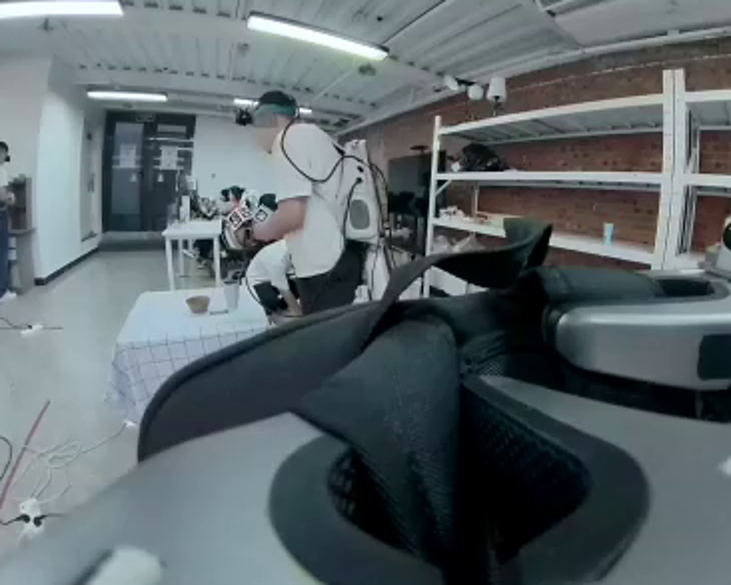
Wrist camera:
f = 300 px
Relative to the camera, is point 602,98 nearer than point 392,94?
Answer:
yes
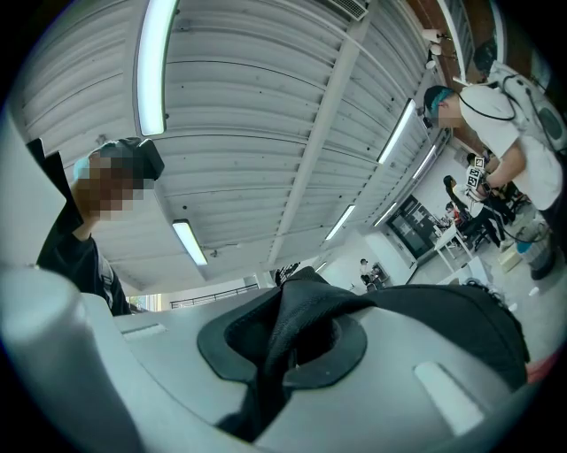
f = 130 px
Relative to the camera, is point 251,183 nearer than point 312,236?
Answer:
yes
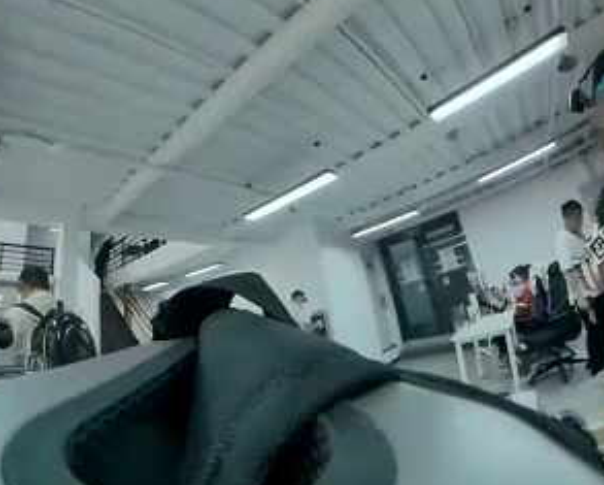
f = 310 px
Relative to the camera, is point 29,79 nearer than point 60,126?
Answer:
yes
